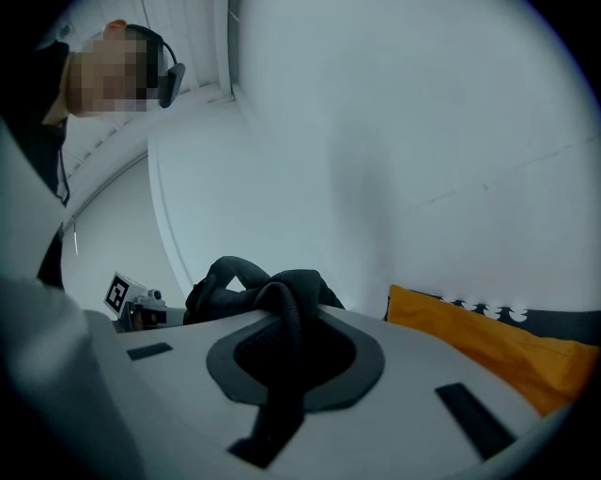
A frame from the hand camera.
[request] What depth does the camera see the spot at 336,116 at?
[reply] 39.4 centimeters
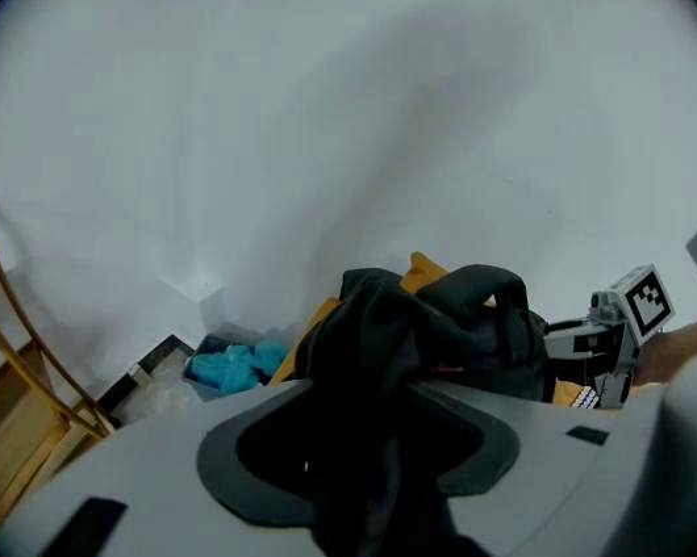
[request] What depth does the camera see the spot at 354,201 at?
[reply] 41.2 centimeters
